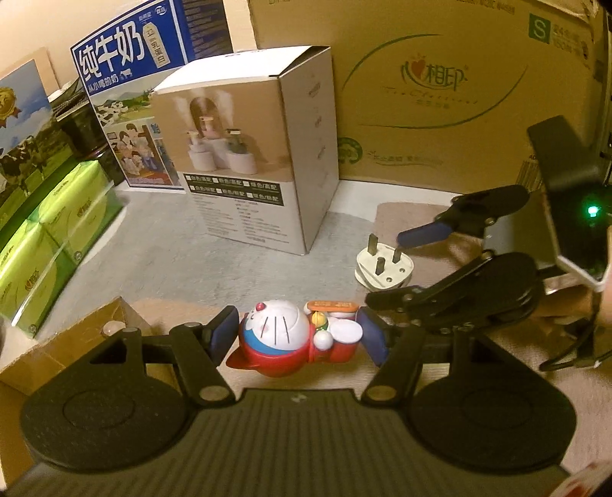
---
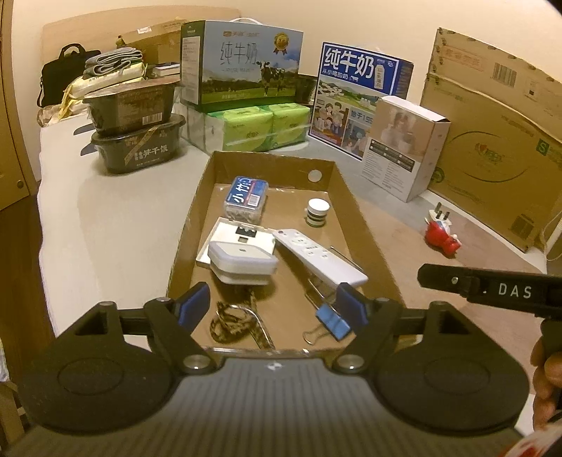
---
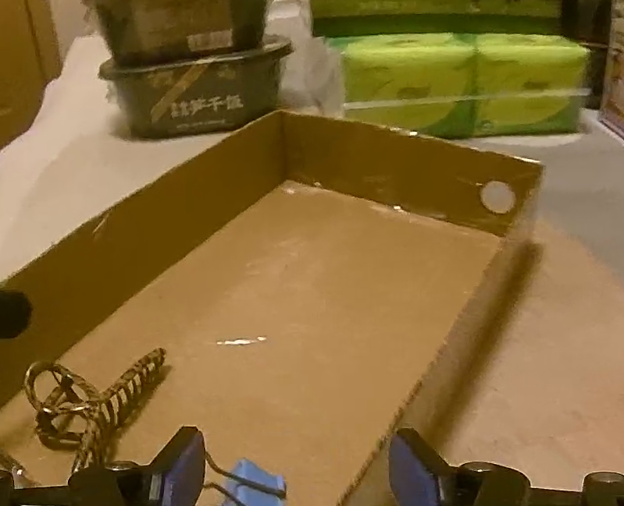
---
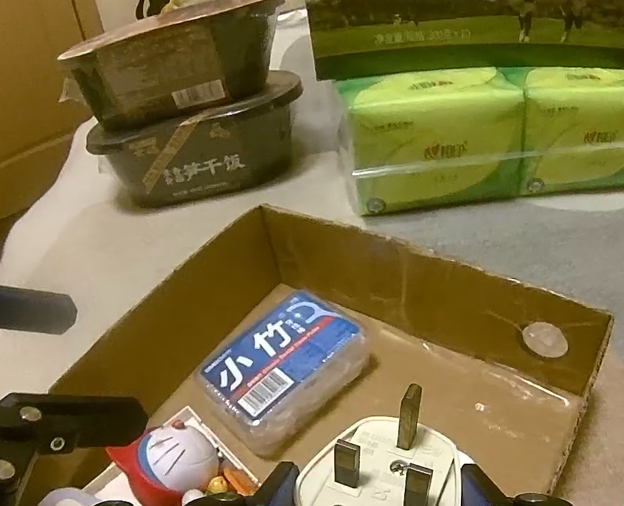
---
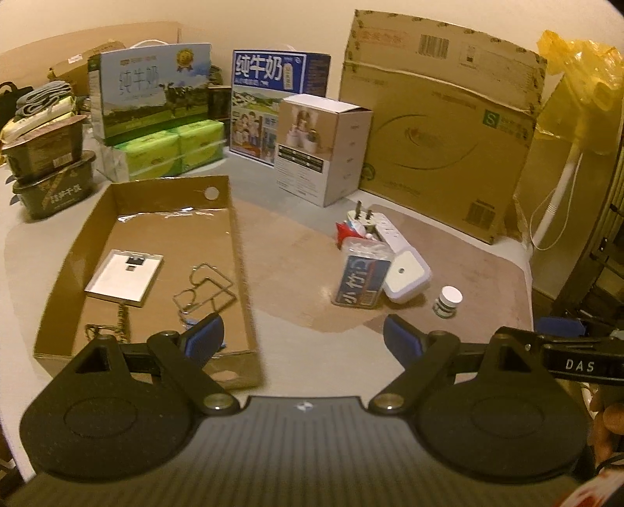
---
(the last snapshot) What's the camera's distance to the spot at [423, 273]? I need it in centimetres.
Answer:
roughly 33.9 cm
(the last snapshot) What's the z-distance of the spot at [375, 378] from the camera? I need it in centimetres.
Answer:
roughly 27.2 cm
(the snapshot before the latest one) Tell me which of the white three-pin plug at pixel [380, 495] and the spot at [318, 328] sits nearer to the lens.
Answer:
the white three-pin plug at pixel [380, 495]
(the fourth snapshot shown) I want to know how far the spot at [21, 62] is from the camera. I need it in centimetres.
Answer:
roughly 141.7 cm
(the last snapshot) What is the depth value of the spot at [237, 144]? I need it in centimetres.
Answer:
roughly 70.8 cm
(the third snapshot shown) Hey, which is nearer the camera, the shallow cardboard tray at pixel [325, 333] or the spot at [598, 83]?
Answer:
the shallow cardboard tray at pixel [325, 333]
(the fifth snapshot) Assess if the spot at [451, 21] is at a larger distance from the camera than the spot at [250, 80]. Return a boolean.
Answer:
true
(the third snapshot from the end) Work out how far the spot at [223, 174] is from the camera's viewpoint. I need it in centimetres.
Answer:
roughly 41.6 cm
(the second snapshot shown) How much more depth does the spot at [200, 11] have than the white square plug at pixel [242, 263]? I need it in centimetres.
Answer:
roughly 99.5 cm
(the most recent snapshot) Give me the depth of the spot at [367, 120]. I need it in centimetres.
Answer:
roughly 51.7 cm
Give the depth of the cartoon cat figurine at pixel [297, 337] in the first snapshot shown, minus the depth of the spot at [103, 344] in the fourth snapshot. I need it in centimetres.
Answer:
-10.9 cm
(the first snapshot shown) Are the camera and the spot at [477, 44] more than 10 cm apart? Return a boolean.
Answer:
true
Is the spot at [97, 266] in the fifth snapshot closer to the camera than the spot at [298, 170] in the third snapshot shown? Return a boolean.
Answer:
true
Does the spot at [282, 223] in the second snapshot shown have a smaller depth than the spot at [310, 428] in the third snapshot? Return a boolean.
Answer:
false
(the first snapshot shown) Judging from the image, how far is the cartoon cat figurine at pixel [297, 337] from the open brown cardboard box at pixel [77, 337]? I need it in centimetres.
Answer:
roughly 21.2 cm
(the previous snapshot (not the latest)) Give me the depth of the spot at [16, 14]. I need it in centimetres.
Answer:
roughly 131.6 cm
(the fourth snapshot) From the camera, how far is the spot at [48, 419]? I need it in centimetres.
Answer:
roughly 13.0 cm
